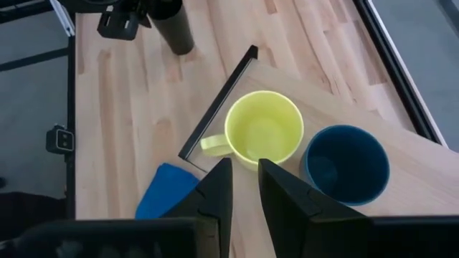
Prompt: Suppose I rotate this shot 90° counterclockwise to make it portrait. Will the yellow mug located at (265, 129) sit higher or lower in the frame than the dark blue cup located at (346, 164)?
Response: Lower

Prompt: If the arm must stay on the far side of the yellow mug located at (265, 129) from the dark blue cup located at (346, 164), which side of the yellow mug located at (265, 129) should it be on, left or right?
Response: Left

